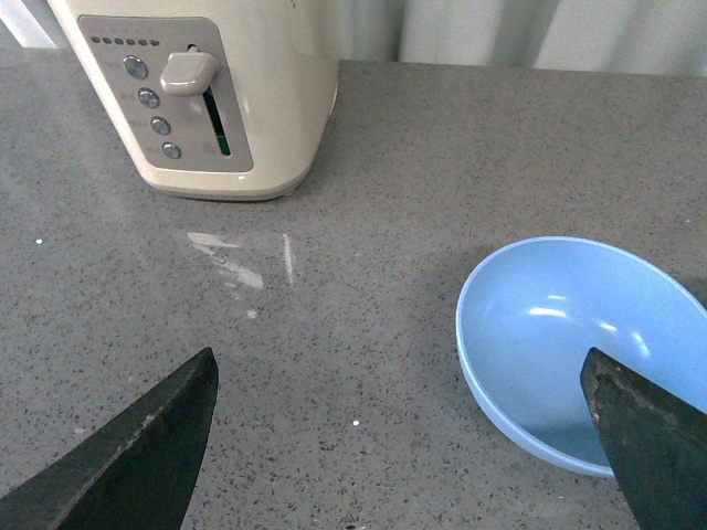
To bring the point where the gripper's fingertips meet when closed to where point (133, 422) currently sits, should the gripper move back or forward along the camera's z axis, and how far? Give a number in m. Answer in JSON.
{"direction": "back", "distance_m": 0.028}

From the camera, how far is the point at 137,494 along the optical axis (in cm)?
6.9

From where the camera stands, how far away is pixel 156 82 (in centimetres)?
27.5

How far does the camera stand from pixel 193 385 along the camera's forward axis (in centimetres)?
8.6

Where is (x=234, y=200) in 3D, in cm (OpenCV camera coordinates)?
(-10.2, -6.1, 37.7)

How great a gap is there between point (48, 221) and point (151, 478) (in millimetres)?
382

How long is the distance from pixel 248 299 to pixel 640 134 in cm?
39.9

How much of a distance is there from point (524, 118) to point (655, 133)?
123 millimetres

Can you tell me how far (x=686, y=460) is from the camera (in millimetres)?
73

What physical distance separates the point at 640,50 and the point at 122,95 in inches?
20.60

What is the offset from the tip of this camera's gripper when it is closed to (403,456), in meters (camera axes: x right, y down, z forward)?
(0.019, 0.080, 0.138)

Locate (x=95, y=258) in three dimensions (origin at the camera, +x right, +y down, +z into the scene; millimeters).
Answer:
(-201, -10, 342)

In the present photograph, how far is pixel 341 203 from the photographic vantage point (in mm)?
372

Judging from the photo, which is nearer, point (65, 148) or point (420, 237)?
point (420, 237)

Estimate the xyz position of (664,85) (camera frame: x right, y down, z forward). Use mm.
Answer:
(342, -204, 480)

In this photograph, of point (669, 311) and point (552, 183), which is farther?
point (552, 183)

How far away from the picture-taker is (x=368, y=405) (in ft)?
0.85

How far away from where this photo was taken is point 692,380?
21.6 cm

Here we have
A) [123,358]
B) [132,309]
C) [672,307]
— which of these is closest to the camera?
[672,307]

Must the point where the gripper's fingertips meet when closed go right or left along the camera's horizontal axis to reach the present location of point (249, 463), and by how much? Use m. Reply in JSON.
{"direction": "left", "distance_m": 0.066}

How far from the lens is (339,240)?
345 millimetres

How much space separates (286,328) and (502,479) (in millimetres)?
156

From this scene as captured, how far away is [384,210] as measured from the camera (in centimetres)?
36.4

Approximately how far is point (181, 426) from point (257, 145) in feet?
0.85

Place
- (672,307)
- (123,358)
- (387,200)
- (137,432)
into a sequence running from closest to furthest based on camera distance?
(137,432) → (672,307) → (123,358) → (387,200)

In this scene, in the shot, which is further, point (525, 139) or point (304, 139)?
point (525, 139)

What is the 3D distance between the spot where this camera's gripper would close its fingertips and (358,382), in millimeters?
173
